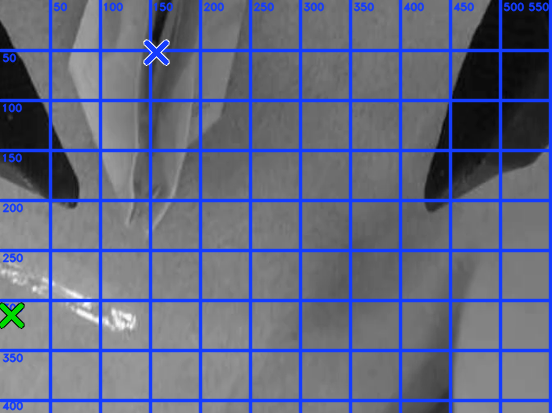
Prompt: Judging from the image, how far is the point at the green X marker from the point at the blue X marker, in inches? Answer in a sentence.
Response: The straight-line distance between the point at the green X marker and the point at the blue X marker is 8.9 inches.

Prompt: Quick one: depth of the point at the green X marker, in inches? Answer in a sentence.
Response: The camera is separated from the point at the green X marker by 13.8 inches.

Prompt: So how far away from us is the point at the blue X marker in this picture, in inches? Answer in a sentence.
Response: From where the picture was taken, the point at the blue X marker is about 10.5 inches away.

